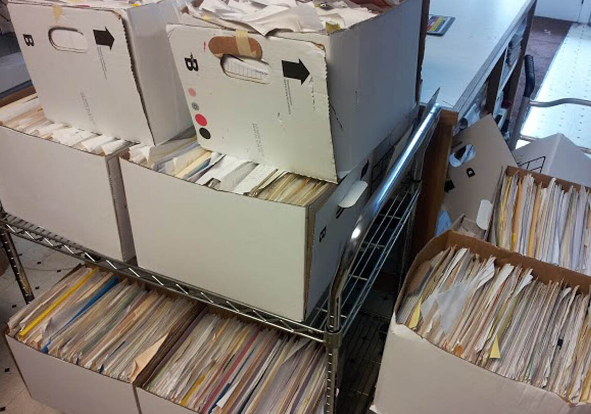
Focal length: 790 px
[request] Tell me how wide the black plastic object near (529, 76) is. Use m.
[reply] 0.031
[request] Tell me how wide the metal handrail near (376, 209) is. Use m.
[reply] 0.025
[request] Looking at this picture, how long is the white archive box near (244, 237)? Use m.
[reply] 0.389
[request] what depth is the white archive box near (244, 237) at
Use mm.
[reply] 1437
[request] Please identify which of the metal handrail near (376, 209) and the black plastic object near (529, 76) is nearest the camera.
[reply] metal handrail
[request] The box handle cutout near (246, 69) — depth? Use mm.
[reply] 1398
